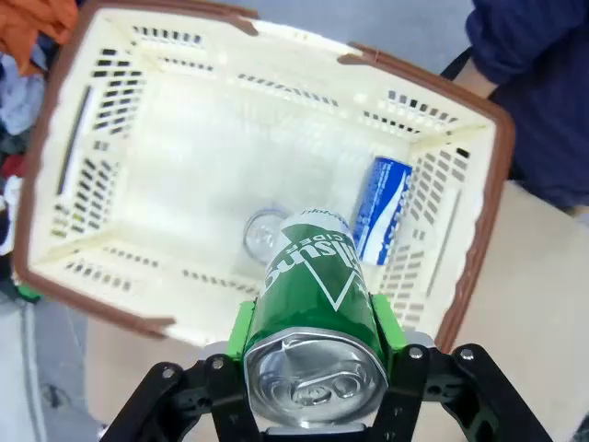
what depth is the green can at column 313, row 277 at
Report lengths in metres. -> ~0.129 m
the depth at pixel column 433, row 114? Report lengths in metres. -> ~0.296 m
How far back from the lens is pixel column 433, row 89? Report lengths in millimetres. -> ~234 mm
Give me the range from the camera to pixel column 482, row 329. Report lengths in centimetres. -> ~48.3 cm
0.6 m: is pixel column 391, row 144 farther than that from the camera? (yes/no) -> no
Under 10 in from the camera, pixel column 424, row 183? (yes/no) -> no
